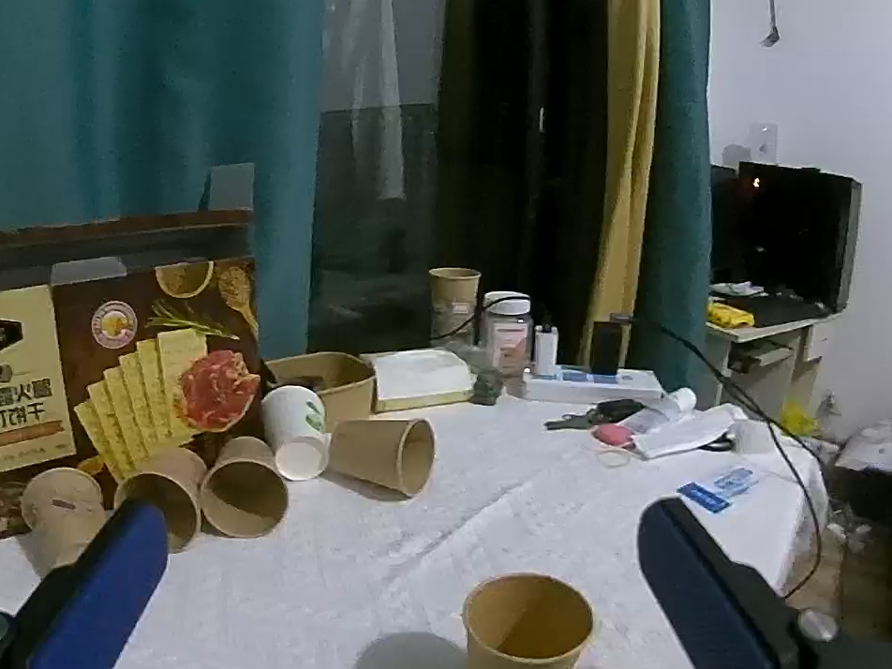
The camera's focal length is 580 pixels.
[request] If a pointer landed on the tan paper cup at pixel [528, 626] when it was meant for the brown paper cup at pixel [383, 453], which direction would correct it, right or left? Return JSON.
[reply] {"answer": "left"}
[request] Would pulling the brown paper cup at pixel [383, 453] toward the tan paper cup at pixel [528, 626] mean dragging it to the left in the image? Return JSON.
[reply] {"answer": "no"}
[request] Working up from the photo's lower edge, would the tan paper cup at pixel [528, 626] be met sooner than the brown paper cup at pixel [383, 453]? Return JSON.
[reply] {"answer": "yes"}
